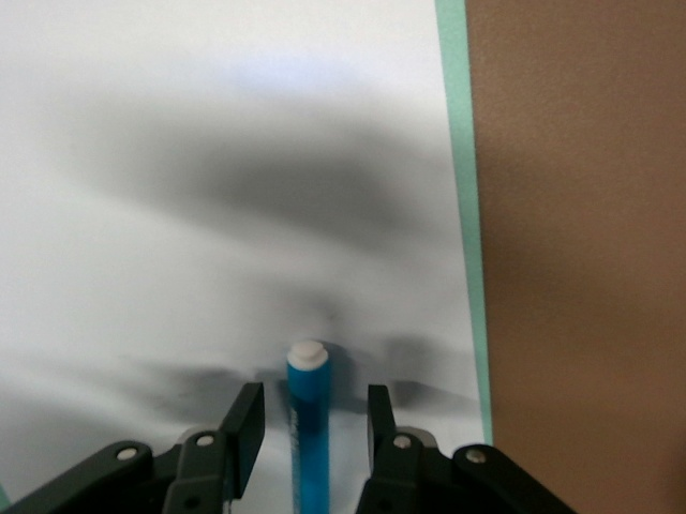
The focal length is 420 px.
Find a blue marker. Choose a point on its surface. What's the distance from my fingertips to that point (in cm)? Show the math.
Where the fingertips would meet: pixel (318, 409), depth ≈ 16.4 cm
Blue marker: pixel (308, 358), depth ≈ 15.3 cm
Ahead = object depth − fingertip depth = 15.3 − 16.4 = -1.1 cm
Right of the fingertips ≈ -0.3 cm
Down from the fingertips ≈ -2.3 cm
Total distance = √(ahead² + right² + down²) = √((-1.1)² + (-0.3)² + (-2.3)²) = 2.6 cm
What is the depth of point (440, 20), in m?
0.129
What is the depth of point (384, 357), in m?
0.164
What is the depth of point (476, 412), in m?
0.173
